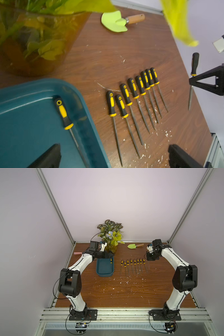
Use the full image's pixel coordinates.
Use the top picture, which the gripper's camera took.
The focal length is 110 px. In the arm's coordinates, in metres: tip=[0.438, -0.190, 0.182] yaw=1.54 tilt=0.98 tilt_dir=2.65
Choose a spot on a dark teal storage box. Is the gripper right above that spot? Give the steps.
Dark teal storage box: pixel (6, 126)
Going straight down, the gripper lands at: (68, 136)
Gap right in the picture ≈ -0.099 m
Gap up in the picture ≈ 0.018 m
Picture right, in the arm's axes = (cos(yaw), sin(yaw)) = (cos(1.54), sin(1.54)) = (0.031, 1.000)
Picture up, in the arm's axes = (-sin(yaw), cos(yaw)) = (-1.000, 0.031)
Move = gap right × picture right + gap up × picture up = -0.099 × (0.031, 1.000) + 0.018 × (-1.000, 0.031) = (-0.021, -0.098) m
New position = tip + move = (0.438, -0.190) + (-0.021, -0.098) = (0.417, -0.288) m
Distance to move = √((-0.021)² + (-0.098)²) = 0.100 m
Lined up (within 0.02 m)? 0.100 ≥ 0.02, so no
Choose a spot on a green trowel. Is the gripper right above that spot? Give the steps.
Green trowel: pixel (117, 22)
Going straight down, the gripper lands at: (68, 136)
Gap right in the picture ≈ 0.114 m
Gap up in the picture ≈ 0.337 m
Picture right, in the arm's axes = (cos(yaw), sin(yaw)) = (cos(1.54), sin(1.54)) = (0.031, 1.000)
Picture up, in the arm's axes = (-sin(yaw), cos(yaw)) = (-1.000, 0.031)
Move = gap right × picture right + gap up × picture up = 0.114 × (0.031, 1.000) + 0.337 × (-1.000, 0.031) = (-0.333, 0.124) m
New position = tip + move = (0.438, -0.190) + (-0.333, 0.124) = (0.105, -0.066) m
Distance to move = √((-0.333)² + 0.124²) = 0.355 m
Lined up (within 0.02 m)? 0.355 ≥ 0.02, so no
